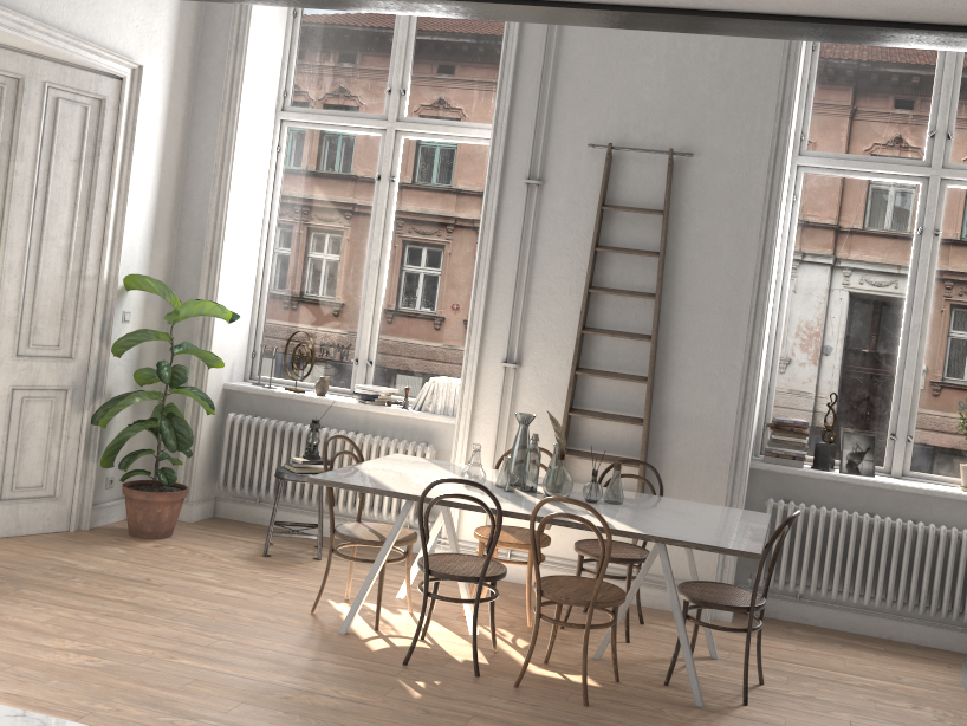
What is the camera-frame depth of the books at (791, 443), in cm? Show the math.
Edges: (769, 441), (808, 443)
Actual size across the line of sight ≈ 24.0 cm
Size in pixels = √((808 − 769)² + (443 − 441)²) = 39 px
Focal length ≈ 1050 px
Depth = focal length × actual size / size in pixels = 1050 × 24.0 / 39 = 646.2 cm
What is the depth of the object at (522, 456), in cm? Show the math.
Edges: (525, 412), (516, 489)
Actual size across the line of sight ≈ 41.4 cm
Size in pixels = √((525 − 516)² + (489 − 412)²) = 78 px
Depth = focal length × actual size / size in pixels = 1050 × 41.4 / 78 = 557.3 cm
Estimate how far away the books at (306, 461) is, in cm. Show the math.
Edges: (290, 459), (322, 463)
Actual size across the line of sight ≈ 20.6 cm
Size in pixels = √((322 − 290)² + (463 − 459)²) = 32 px
Depth = focal length × actual size / size in pixels = 1050 × 20.6 / 32 = 675.9 cm
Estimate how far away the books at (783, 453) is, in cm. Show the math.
Edges: (764, 450), (806, 455)
Actual size across the line of sight ≈ 26.2 cm
Size in pixels = √((806 − 764)² + (455 − 450)²) = 42 px
Depth = focal length × actual size / size in pixels = 1050 × 26.2 / 42 = 655.0 cm
